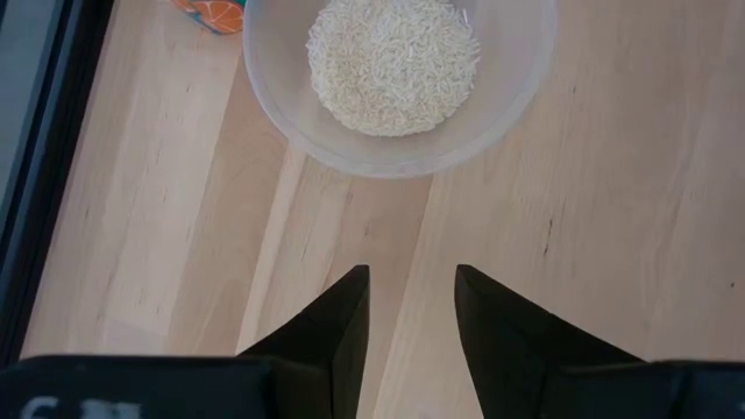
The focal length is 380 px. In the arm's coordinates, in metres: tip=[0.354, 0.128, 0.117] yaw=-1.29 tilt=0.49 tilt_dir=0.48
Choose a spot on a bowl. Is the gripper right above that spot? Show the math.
Bowl: at (513, 23)
Going straight down, the gripper lands at: (415, 270)
Gap right in the image ≈ 0.056 m
Gap up in the image ≈ 0.132 m
Image right, in the arm's axes = (cos(yaw), sin(yaw)) = (cos(-1.29), sin(-1.29)) = (0.277, -0.961)
Image up, in the arm's axes = (-sin(yaw), cos(yaw)) = (0.961, 0.277)
Move = gap right · image right + gap up · image up = 0.056 · (0.277, -0.961) + 0.132 · (0.961, 0.277) = (0.142, -0.017) m
Target = tip + move = (0.354, 0.128) + (0.142, -0.017) = (0.496, 0.111) m
Distance to move = √(0.142² + (-0.017)²) = 0.143 m
Lined up (within 0.02 m)? 0.143 ≥ 0.02, so no
